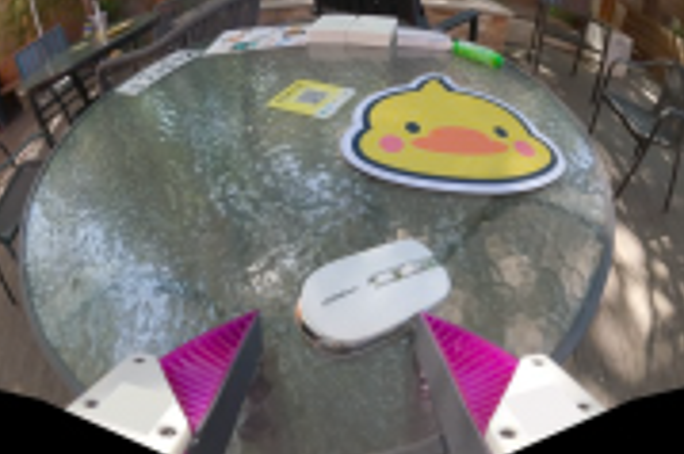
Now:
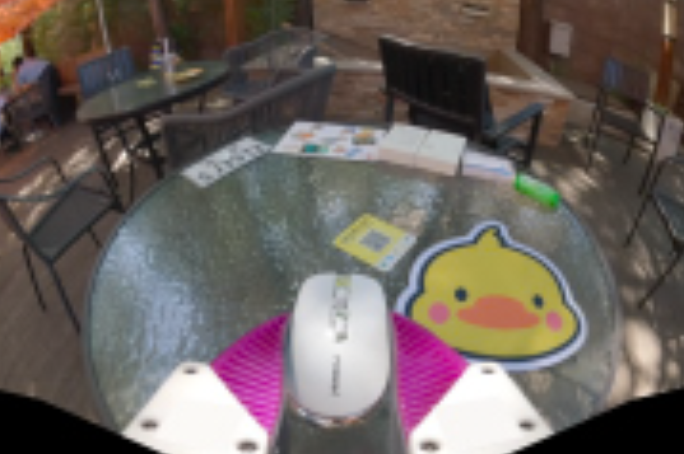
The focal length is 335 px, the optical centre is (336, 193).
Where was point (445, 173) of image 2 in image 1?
[379, 45]
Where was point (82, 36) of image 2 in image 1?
[16, 32]
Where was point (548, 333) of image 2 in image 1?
[520, 158]
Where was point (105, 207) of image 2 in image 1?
hidden
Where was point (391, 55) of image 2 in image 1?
out of view
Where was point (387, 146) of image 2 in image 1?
[317, 30]
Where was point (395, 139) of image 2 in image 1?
[324, 24]
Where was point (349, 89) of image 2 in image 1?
hidden
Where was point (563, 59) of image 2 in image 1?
out of view
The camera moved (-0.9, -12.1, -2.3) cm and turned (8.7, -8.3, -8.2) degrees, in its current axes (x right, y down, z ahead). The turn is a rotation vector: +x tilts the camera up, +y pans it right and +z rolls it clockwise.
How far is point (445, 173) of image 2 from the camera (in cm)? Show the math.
In image 1: (379, 45)
Lens distortion: too large to triangulate
Estimated depth ≈ 58.2 cm
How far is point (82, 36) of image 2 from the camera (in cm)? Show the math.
In image 1: (16, 32)
Lens distortion: too large to triangulate
Estimated depth ≈ 380.1 cm
